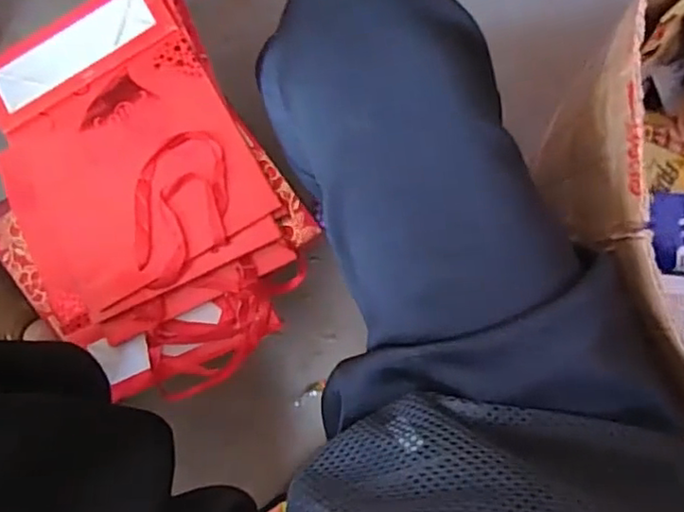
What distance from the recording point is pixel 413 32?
0.929ft

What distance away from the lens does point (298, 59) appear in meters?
0.298

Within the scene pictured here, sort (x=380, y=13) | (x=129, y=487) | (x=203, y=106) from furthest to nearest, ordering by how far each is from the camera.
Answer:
(x=203, y=106), (x=129, y=487), (x=380, y=13)

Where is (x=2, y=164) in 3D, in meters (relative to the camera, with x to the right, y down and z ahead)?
(-0.321, -0.086, 0.572)

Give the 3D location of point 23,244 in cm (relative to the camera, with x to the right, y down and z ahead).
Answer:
(-30.4, -1.1, 57.7)

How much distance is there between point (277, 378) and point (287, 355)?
3.1 centimetres

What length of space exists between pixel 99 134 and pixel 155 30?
0.352 ft

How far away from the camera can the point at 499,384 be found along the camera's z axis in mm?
298

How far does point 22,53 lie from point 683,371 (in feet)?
1.963

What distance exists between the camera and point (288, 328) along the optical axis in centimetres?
76.9

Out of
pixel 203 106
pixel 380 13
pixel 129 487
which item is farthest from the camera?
pixel 203 106

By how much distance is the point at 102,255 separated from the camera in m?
0.549

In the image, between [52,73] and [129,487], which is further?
[52,73]

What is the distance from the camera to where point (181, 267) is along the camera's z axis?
540 millimetres

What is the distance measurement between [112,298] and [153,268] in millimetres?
49

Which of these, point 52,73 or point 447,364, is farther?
point 52,73

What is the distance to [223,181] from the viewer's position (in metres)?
0.543

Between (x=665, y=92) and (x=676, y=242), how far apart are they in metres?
0.175

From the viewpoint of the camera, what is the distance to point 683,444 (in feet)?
1.022

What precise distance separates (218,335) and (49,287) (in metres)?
0.170

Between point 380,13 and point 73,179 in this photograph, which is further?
point 73,179

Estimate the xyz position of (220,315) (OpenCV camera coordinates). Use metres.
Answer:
(-0.110, 0.055, 0.557)

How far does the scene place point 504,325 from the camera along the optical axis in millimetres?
294
